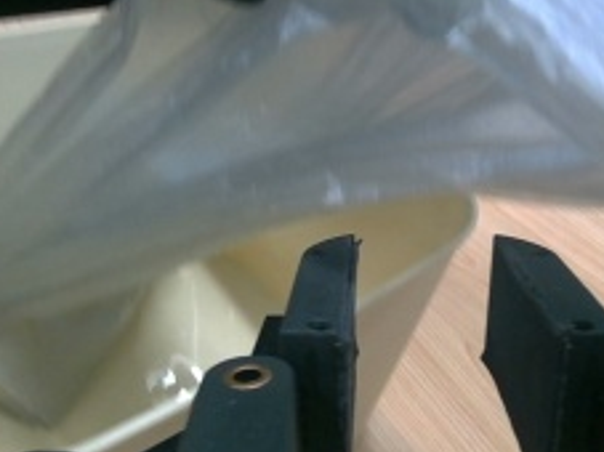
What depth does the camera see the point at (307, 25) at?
13.4 cm

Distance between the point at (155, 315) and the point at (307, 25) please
21.1 cm

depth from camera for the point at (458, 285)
34.6 cm

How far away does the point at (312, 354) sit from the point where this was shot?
7.5 cm

